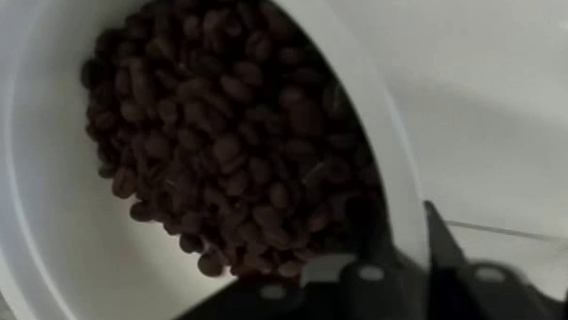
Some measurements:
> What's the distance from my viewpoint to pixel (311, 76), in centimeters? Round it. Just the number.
17
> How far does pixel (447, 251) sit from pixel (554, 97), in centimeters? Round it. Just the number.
12
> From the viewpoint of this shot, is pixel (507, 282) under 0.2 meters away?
yes
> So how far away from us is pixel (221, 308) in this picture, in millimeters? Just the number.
115
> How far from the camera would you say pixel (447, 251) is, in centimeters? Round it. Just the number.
14
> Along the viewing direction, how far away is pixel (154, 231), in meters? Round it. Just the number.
0.23
